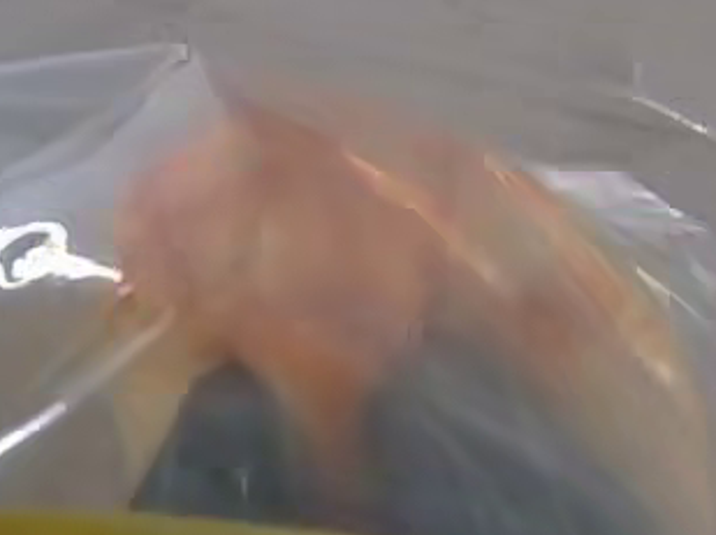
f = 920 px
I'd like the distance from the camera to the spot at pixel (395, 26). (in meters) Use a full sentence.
The spot at pixel (395, 26) is at a depth of 0.240m.
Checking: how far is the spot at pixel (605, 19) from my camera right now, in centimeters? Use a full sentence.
From the lens, the spot at pixel (605, 19) is about 23.6cm away.
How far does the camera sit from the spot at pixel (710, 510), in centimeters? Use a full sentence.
The spot at pixel (710, 510) lies at roughly 14.0cm from the camera.
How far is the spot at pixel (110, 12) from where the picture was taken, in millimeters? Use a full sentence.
The spot at pixel (110, 12) lies at roughly 257mm from the camera.
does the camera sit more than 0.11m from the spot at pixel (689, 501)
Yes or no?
Yes.
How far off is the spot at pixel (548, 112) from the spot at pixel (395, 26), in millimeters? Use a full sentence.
The spot at pixel (548, 112) lies at a distance from the spot at pixel (395, 26) of about 51mm.
